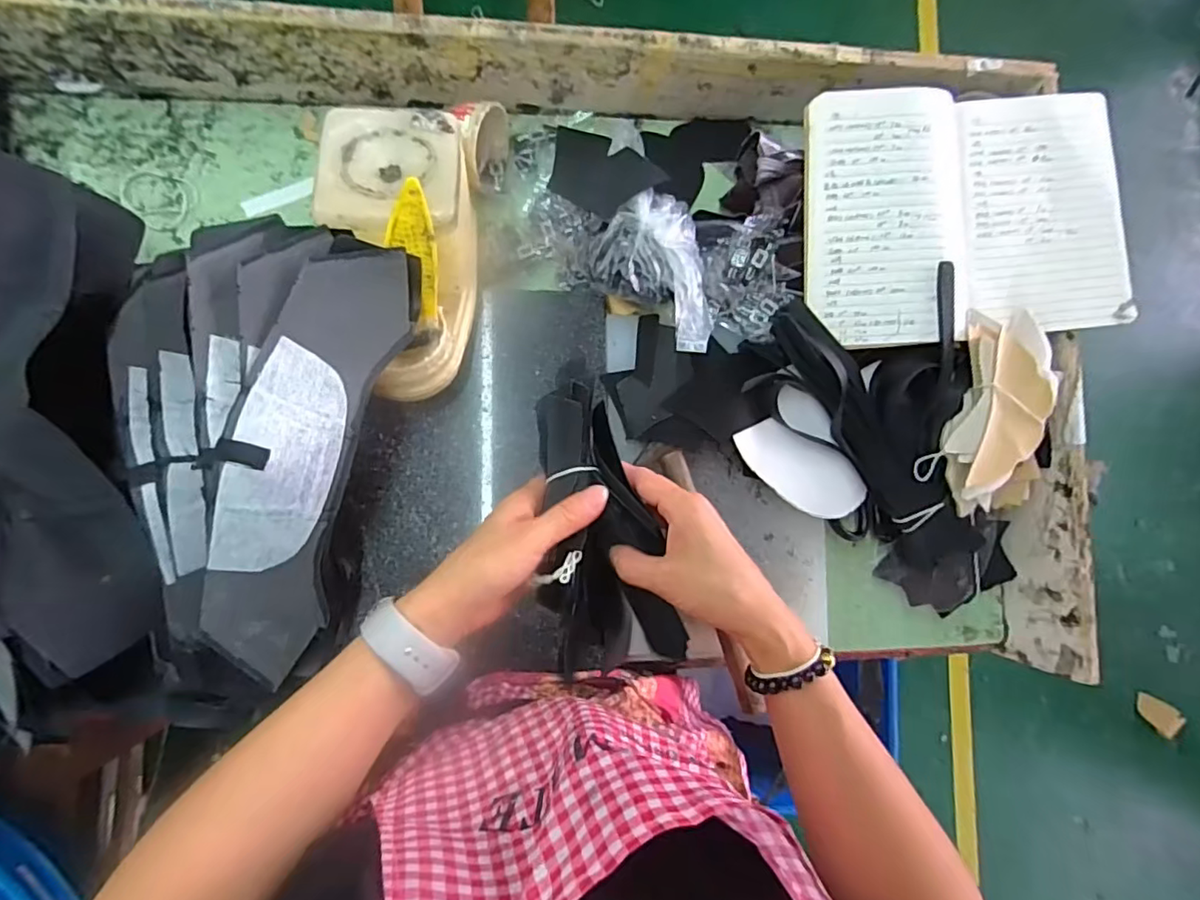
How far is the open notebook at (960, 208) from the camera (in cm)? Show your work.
Endpoints: (803, 216), (1121, 216)
Actual span ≈ 27.2 cm
Apparent span = 1121 − 803 = 318 px
Focal length ≈ 570 px
Distance = focal length × actual span / apparent span = 570 × 27.2 / 318 = 48.8 cm
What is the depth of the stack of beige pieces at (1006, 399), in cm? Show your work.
Endpoints: (1019, 309), (973, 512)
Actual span ≈ 18.1 cm
Apparent span = √((1019 − 973)² + (512 − 309)²) = 208 px
Distance = focal length × actual span / apparent span = 570 × 18.1 / 208 = 49.6 cm
